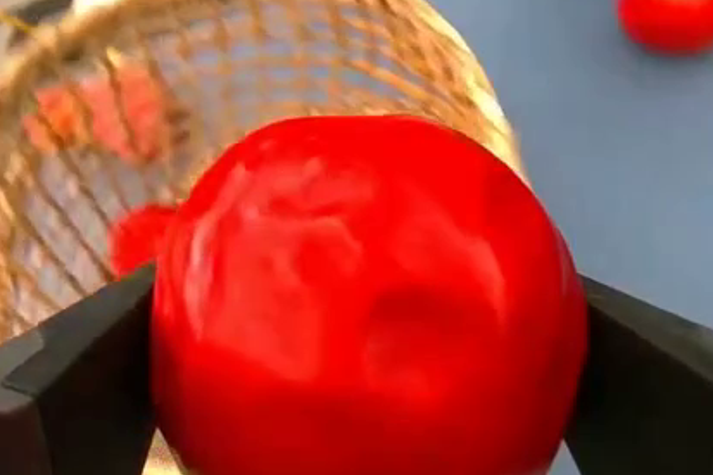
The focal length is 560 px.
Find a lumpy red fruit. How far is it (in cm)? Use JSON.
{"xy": [366, 322], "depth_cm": 6.7}
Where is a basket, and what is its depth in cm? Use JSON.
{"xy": [252, 40], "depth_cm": 38.2}
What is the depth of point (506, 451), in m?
0.070
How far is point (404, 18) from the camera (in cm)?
26.8
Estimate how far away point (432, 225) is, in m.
0.071
